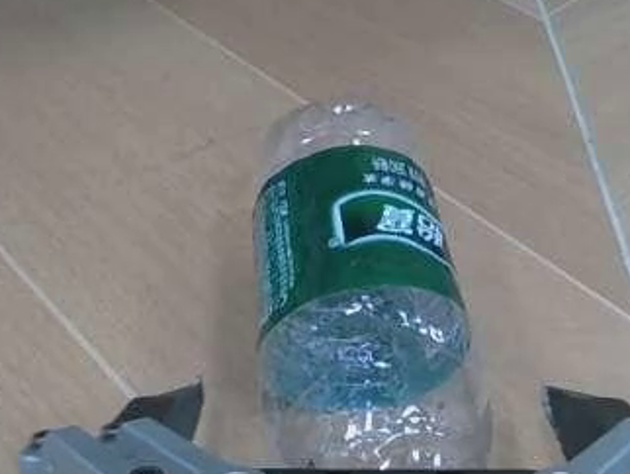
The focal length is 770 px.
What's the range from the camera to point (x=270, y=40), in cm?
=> 37.5cm.
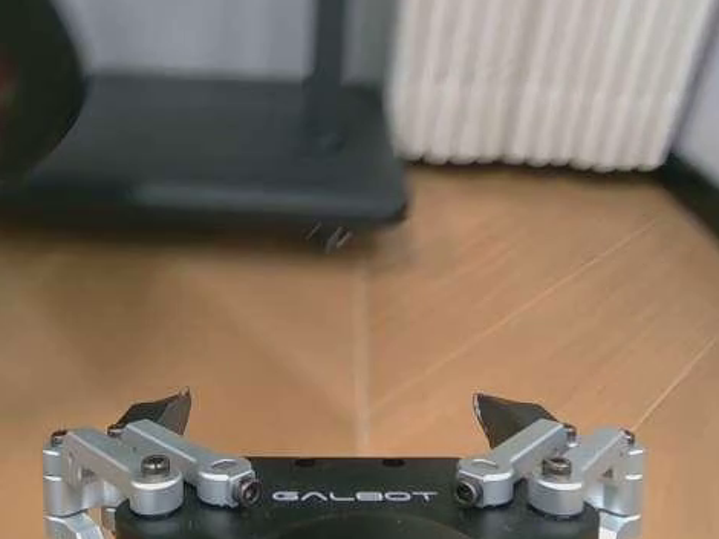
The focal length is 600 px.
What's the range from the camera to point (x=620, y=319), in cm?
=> 59.4cm.
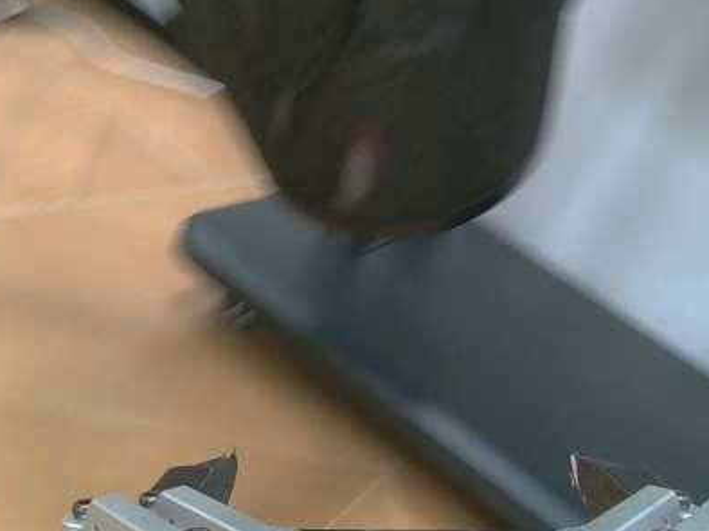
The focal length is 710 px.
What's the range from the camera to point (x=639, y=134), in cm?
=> 78.2cm.
